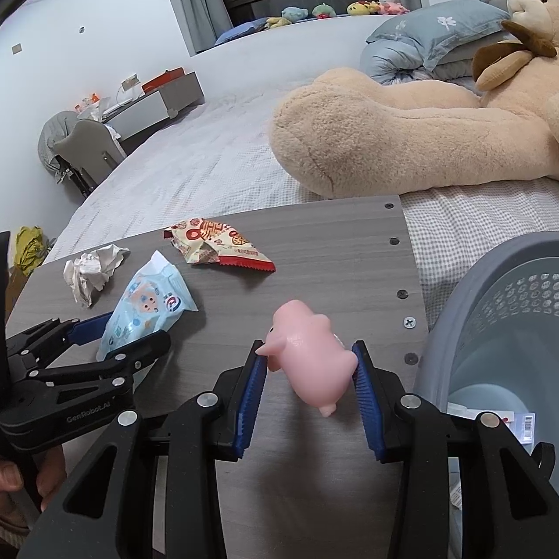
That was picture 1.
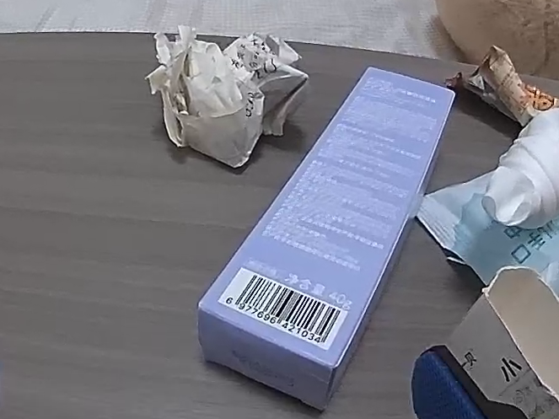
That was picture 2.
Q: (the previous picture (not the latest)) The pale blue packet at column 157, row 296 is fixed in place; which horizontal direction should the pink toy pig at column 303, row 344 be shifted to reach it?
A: left
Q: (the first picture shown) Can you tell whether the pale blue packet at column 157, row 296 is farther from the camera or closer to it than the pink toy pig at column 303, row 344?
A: farther
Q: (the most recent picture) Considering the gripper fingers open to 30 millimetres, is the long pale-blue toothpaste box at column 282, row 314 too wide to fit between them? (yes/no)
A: Yes
